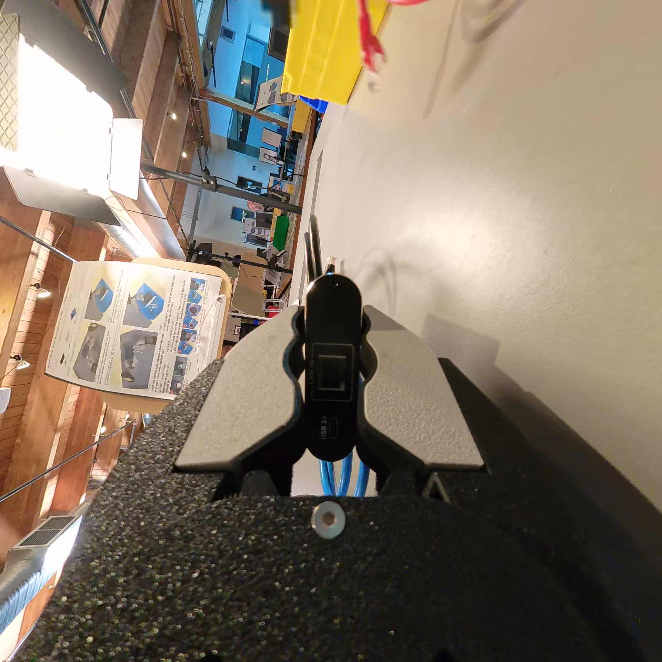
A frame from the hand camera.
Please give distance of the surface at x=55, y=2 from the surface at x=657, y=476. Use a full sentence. A string stretched from the surface at x=55, y=2 to the surface at x=657, y=476 would measure 206 inches.
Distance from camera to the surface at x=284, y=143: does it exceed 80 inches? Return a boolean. True
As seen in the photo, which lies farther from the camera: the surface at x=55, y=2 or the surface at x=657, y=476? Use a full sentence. In this photo, of the surface at x=55, y=2 and the surface at x=657, y=476, the more distant one is the surface at x=55, y=2.
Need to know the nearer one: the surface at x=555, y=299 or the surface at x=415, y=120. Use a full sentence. Of the two, the surface at x=555, y=299 and the surface at x=415, y=120, the one nearest the camera is the surface at x=555, y=299.
